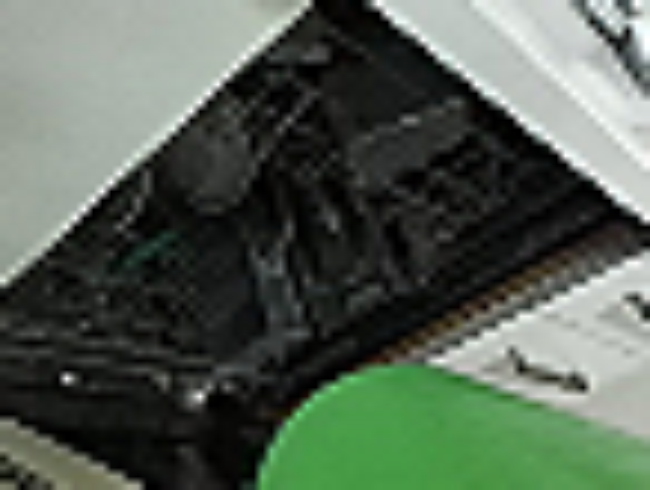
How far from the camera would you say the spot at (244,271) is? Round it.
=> ~118 centimeters
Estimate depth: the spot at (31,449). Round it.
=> ~63 centimeters
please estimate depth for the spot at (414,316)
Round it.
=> ~114 centimeters
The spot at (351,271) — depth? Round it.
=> ~121 centimeters
